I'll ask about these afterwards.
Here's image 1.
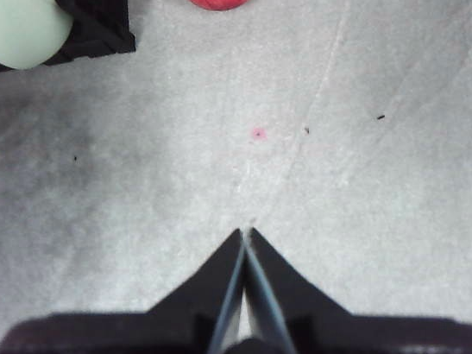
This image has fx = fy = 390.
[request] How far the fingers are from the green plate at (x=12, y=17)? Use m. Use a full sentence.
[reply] The distance separating the green plate at (x=12, y=17) from the fingertips is 0.190 m.
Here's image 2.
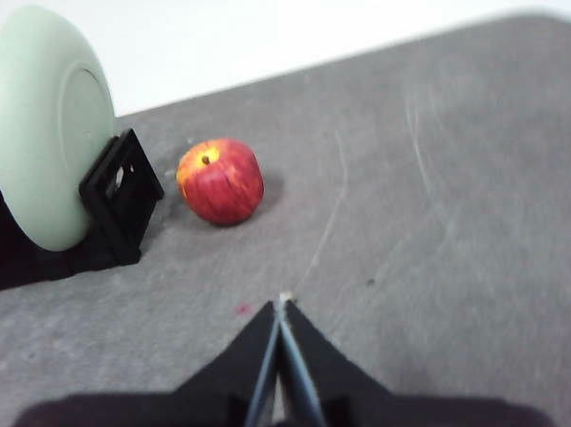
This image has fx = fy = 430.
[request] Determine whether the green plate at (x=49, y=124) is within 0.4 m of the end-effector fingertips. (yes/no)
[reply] Yes
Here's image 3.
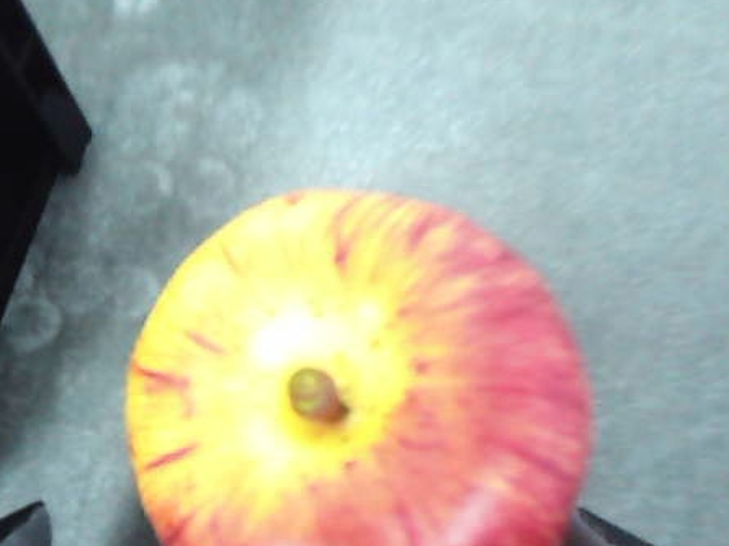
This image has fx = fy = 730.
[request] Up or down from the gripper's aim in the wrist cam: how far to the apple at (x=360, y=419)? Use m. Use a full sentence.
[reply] To line the gripper up with the apple at (x=360, y=419) in its own frame, it must move 0.032 m up.
